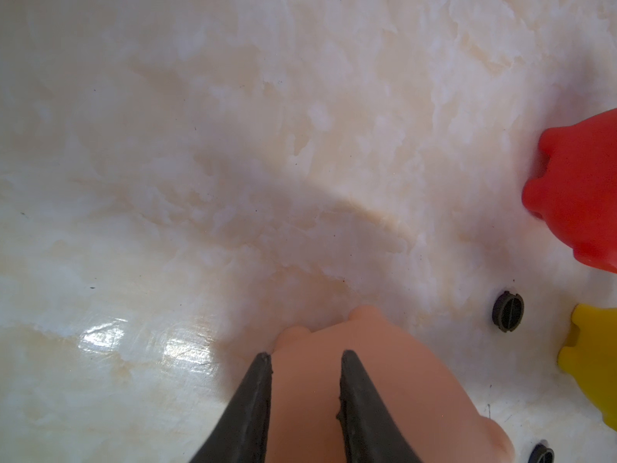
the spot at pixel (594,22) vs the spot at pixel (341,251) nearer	spot at pixel (341,251)
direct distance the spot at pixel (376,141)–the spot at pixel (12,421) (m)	0.237
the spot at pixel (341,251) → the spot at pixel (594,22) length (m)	0.327
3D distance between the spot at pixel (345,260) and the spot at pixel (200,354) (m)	0.103
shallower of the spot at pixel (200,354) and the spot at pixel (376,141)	spot at pixel (200,354)
